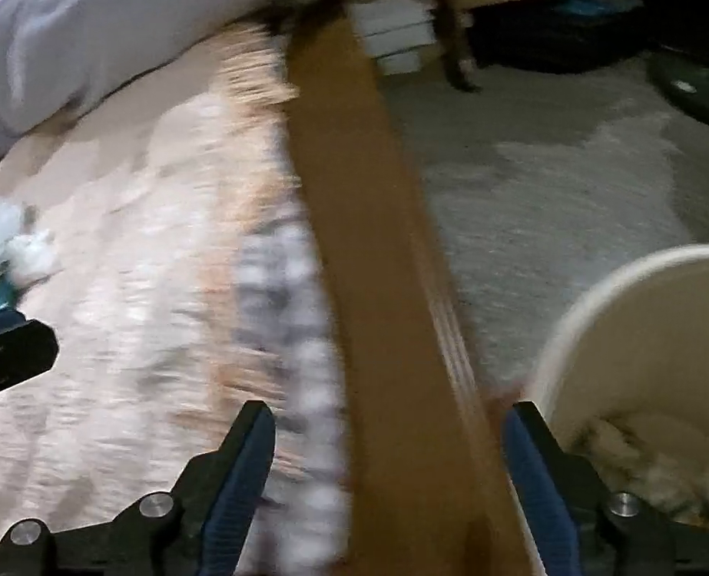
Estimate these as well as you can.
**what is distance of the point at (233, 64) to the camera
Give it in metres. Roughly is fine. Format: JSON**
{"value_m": 0.33}

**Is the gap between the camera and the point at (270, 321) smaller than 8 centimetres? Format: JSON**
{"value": false}

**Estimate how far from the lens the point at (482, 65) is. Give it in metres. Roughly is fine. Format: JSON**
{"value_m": 1.01}

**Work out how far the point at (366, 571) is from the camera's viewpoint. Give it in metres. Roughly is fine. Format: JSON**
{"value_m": 0.13}

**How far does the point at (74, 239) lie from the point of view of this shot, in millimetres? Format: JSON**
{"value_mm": 324}

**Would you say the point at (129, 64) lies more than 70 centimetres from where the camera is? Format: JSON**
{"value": false}

